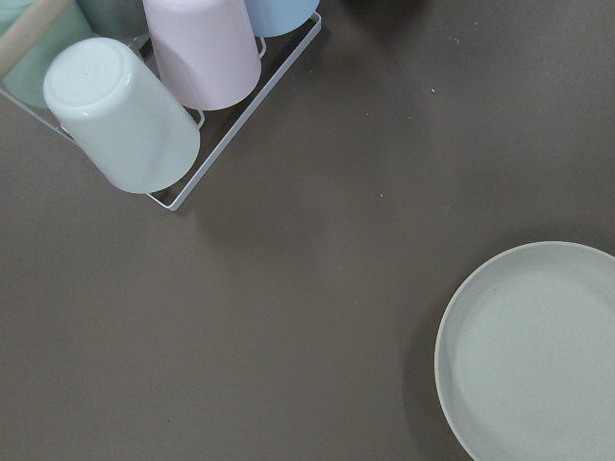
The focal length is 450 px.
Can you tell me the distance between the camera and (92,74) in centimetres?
25.3

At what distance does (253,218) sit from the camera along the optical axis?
1.312 ft

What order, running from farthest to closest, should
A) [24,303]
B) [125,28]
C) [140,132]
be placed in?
[24,303] > [125,28] > [140,132]

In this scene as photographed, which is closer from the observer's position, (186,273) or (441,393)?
(441,393)

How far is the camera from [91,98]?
249 mm

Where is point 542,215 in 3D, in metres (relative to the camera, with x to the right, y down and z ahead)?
(0.207, -0.016, 0.395)

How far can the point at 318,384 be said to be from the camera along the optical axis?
1.240 ft

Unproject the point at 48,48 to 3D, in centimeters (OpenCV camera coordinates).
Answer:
(-17.2, -12.2, 29.4)

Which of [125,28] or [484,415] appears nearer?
[125,28]

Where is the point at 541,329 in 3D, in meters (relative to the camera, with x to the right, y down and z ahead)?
(0.197, 0.082, 0.377)

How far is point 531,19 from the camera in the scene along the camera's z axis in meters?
0.422

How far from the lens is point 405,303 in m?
0.386

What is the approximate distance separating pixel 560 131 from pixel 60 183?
0.459 metres

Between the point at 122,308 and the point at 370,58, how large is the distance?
0.321 meters

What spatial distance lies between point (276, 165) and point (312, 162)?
3.3cm

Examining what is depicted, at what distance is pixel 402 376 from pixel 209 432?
0.554ft

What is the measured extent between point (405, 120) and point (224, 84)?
0.178m

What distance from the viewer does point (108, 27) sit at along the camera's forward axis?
33.3cm

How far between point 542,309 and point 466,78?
21.8 centimetres

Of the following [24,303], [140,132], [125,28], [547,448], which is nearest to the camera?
[140,132]

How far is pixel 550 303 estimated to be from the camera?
37.9 cm

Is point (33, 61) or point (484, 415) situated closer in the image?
point (33, 61)

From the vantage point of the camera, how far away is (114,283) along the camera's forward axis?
39.4 centimetres
